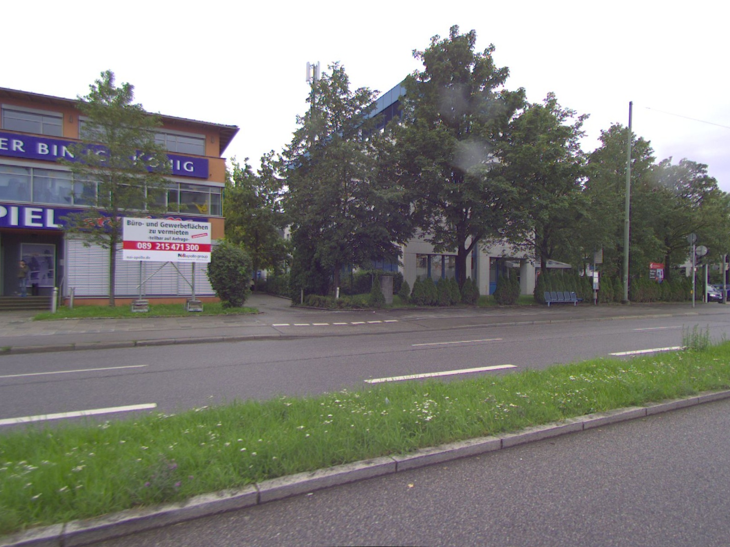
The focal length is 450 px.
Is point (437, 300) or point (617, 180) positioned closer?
point (437, 300)

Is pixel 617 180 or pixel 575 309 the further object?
pixel 617 180

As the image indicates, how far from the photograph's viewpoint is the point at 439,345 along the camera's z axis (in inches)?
408

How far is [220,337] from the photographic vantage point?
1228 centimetres

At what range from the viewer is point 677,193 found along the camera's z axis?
1180 inches

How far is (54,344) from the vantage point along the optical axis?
10.8m

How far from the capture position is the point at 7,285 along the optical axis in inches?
898

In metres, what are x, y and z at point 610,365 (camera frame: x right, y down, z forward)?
(3.57, 1.30, 6.42)

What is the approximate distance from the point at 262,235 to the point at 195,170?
1473 centimetres

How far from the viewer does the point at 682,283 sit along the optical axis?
3182 centimetres

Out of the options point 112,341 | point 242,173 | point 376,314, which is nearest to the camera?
point 112,341

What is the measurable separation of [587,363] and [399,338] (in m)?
5.75

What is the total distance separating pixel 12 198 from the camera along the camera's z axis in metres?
21.1

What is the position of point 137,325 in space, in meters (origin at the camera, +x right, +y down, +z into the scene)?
(-6.66, 1.46, 13.41)

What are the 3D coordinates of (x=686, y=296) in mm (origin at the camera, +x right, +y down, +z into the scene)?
(23690, 1622, 32273)

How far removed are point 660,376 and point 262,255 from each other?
36820mm

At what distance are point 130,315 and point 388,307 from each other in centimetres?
1022

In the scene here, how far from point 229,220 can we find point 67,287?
17.7 metres

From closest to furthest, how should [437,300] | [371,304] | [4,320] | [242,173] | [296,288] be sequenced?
[4,320]
[371,304]
[437,300]
[296,288]
[242,173]

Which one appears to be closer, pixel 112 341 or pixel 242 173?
pixel 112 341

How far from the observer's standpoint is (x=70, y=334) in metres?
11.7

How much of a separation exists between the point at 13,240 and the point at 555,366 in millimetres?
26302

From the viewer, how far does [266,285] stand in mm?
37879
